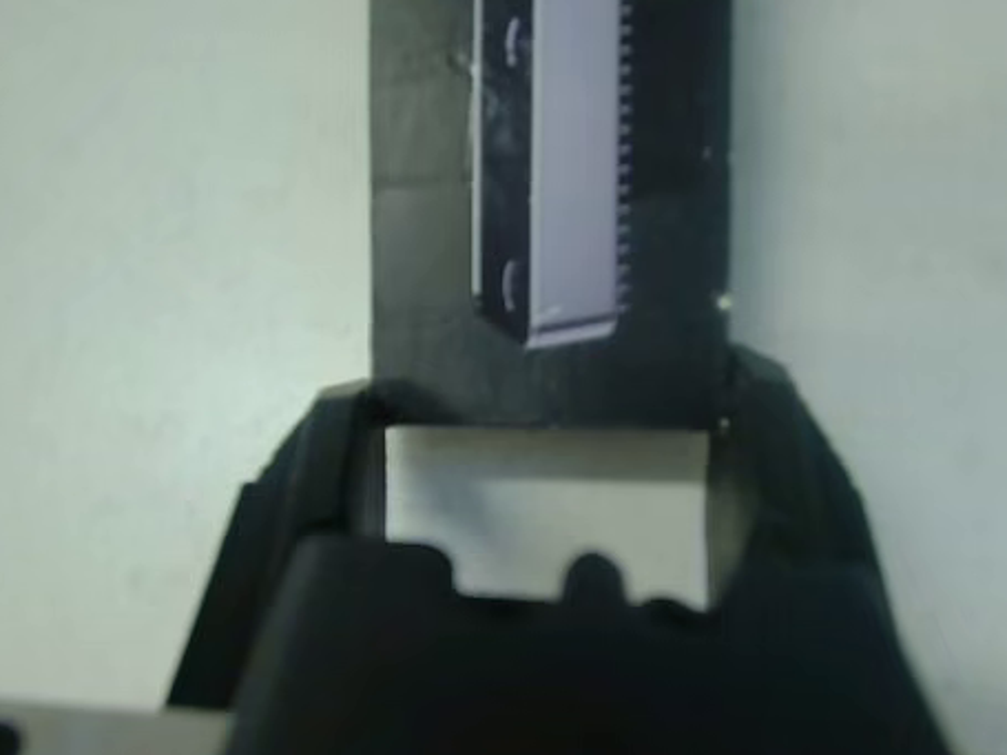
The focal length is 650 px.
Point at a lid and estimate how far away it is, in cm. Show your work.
Position in the image: (547, 120)
Endpoints: (372, 163), (727, 163)
Span in pixels = 727 - 372 = 355 px
Physical span ≈ 5.5 cm
Depth = focal length × physical span / span in pixels = 650 × 5.5 / 355 = 10.1 cm
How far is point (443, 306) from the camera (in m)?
0.10
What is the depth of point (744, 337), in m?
0.12
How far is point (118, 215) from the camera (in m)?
0.14
